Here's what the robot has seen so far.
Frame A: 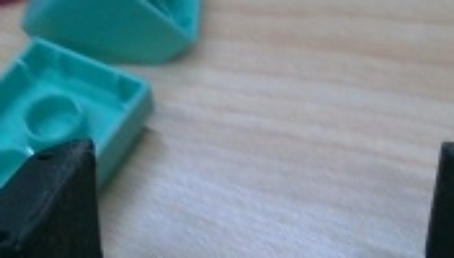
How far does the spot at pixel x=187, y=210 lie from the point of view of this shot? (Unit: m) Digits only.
0.120
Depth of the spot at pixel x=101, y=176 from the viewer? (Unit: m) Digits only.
0.119
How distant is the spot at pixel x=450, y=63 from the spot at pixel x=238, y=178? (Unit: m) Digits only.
0.063
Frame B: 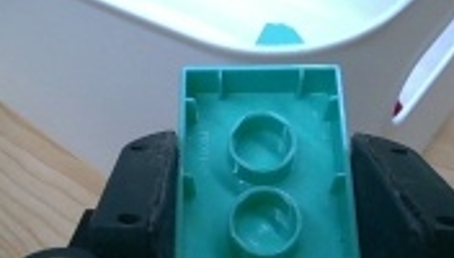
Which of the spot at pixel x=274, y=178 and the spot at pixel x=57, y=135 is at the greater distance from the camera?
spot at pixel x=57, y=135
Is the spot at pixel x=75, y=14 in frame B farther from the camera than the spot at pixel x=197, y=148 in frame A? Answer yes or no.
yes
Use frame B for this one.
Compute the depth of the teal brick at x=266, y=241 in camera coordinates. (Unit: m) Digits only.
0.095
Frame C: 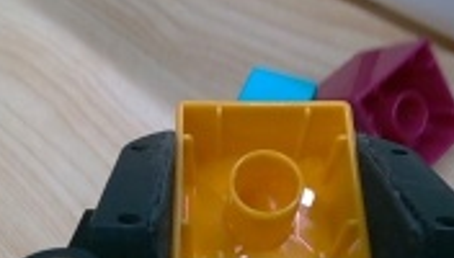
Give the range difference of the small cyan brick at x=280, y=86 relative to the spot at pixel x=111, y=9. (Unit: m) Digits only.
-0.073
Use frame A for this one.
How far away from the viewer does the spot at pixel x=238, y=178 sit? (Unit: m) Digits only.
0.124
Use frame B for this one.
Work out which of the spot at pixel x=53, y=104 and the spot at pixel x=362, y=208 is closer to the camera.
spot at pixel x=362, y=208
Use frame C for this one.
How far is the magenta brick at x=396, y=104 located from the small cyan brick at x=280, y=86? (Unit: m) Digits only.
0.033
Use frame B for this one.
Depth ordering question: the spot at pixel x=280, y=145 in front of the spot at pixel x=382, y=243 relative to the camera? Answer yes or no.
no
